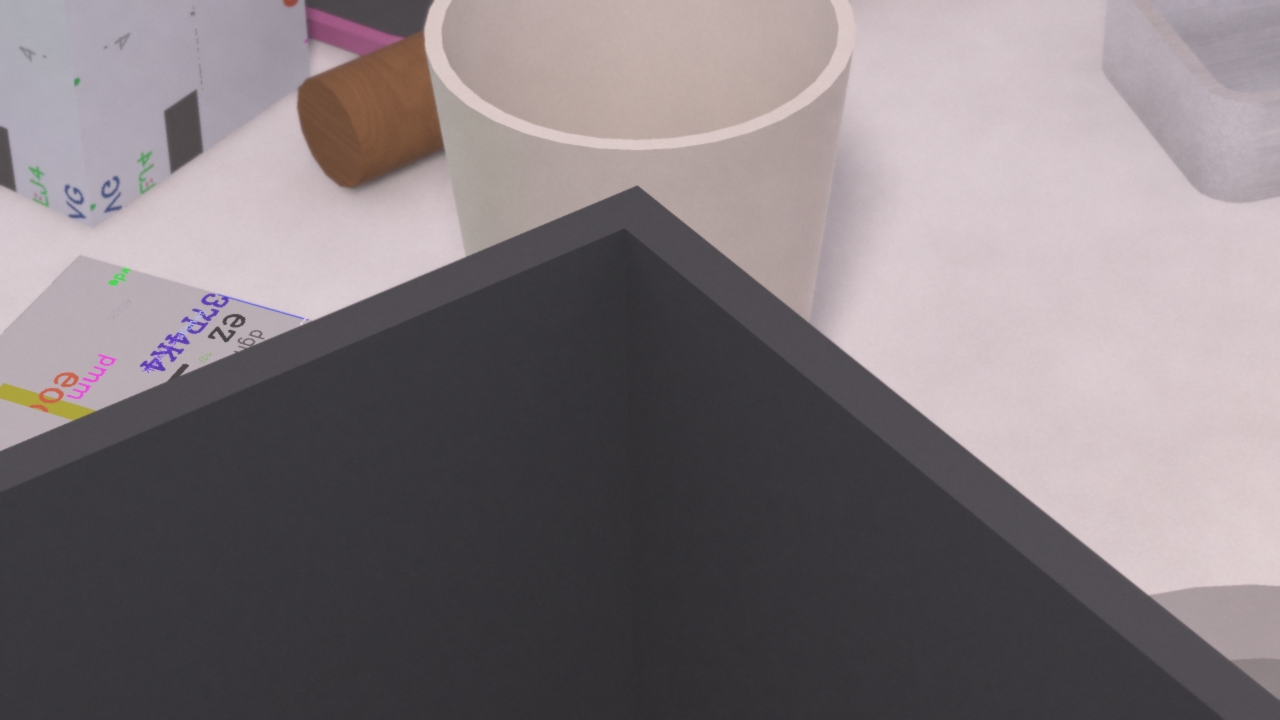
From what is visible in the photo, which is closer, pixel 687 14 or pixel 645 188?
pixel 645 188

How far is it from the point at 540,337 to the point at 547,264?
0.037 feet

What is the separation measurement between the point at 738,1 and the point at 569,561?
0.195 metres

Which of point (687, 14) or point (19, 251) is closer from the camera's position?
point (687, 14)

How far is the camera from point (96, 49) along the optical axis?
0.744m

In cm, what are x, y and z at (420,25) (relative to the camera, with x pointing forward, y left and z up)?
(81.1, 4.9, 7.5)

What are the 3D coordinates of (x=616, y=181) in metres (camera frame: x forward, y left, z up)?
(0.614, 0.004, 0.030)

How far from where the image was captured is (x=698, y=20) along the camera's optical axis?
0.674m

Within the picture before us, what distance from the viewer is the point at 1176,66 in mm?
768

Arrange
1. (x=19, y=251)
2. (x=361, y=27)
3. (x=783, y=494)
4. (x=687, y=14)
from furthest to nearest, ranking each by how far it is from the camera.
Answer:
(x=361, y=27), (x=19, y=251), (x=687, y=14), (x=783, y=494)

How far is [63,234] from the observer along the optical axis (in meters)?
0.764

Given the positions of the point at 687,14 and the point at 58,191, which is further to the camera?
the point at 58,191

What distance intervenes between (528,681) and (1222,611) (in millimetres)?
169

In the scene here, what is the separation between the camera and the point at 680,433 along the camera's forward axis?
0.480 m

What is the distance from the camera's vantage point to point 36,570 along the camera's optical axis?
1.447ft

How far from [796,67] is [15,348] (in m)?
0.160

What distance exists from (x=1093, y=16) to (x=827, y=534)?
1.281 feet

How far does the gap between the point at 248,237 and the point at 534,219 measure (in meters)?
0.150

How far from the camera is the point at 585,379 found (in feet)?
1.582

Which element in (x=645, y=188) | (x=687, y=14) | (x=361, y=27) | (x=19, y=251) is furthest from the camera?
(x=361, y=27)

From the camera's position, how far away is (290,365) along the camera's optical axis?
45.0cm

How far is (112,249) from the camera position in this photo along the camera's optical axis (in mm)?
759

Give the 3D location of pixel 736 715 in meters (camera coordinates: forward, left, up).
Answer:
(0.497, -0.013, -0.049)
